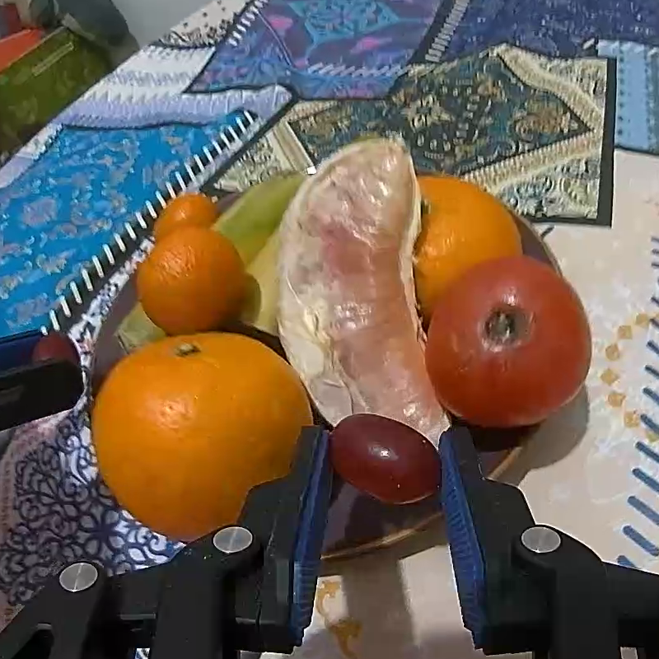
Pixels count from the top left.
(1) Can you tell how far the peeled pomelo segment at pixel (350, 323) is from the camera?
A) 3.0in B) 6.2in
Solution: B
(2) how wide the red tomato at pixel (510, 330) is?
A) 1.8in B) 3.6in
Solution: A
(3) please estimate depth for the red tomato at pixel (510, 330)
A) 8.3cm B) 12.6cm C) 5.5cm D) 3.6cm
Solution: B
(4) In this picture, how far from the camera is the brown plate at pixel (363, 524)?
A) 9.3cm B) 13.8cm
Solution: B
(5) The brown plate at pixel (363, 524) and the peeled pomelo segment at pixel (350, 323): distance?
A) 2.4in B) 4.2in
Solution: A
